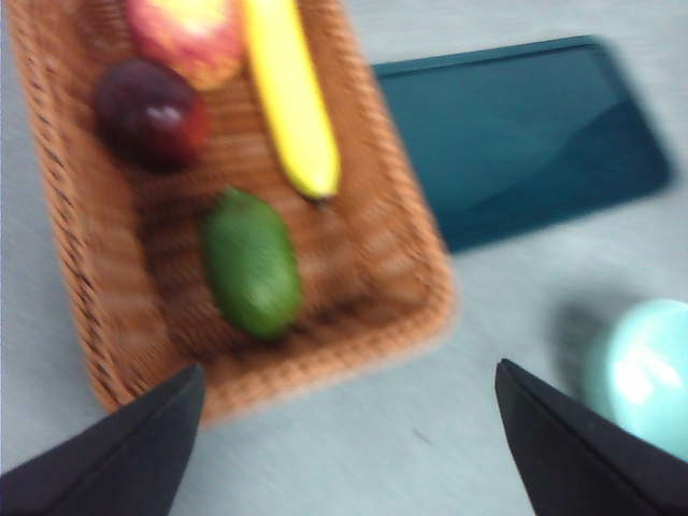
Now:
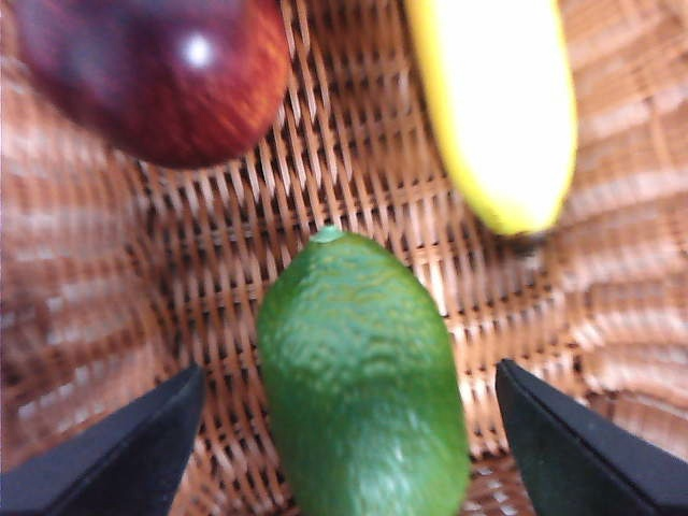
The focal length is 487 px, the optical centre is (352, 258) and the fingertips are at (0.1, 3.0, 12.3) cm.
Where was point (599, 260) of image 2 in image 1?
[356, 213]
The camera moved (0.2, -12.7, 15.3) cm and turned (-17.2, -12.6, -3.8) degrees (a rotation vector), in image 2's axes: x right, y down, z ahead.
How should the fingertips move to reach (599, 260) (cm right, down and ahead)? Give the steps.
Match in image 1: (356, 213)
Lens distortion: small
With the camera's turn undone = (356, 213) rotated by (17.2, 12.6, 3.8) degrees = (479, 57)
Parallax in y = 57 - 260 = -203 px
Pixels from centre = 57 - 258 = -201 px
Depth = (focal length * move down - pixels from centre * move ahead) / parallax = (487 * (-12.7) - (-201) * 15.3) / (-203) = (-6184.9 - (-3075.3)) / (-203) = -3109.6 / (-203) = 15.3 cm
Right of the camera = (x - centre x) * depth / focal length = (599 - 352) * 15.3 / 487 = 7.8 cm
Down from the camera = (y - centre y) * depth / focal length = (260 - 258) * 15.3 / 487 = 0.1 cm
Offset = (right, down, depth) - fingertips = (7.8, 0.1, 15.3) - (0.1, 3.0, 12.3) = (7.7, -2.9, 3.0) cm
Between the fingers? no
